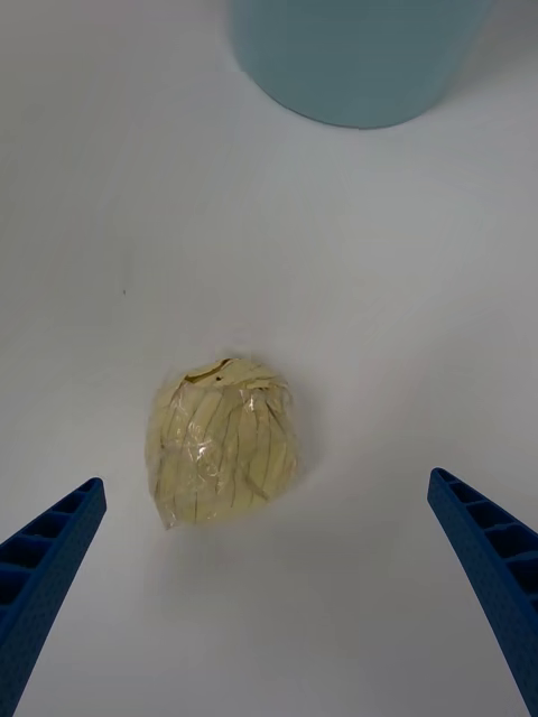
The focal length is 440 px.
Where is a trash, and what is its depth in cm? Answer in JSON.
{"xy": [224, 439], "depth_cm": 15.3}
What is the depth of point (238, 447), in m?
0.15
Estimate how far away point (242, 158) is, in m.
0.25
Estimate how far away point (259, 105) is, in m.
0.26
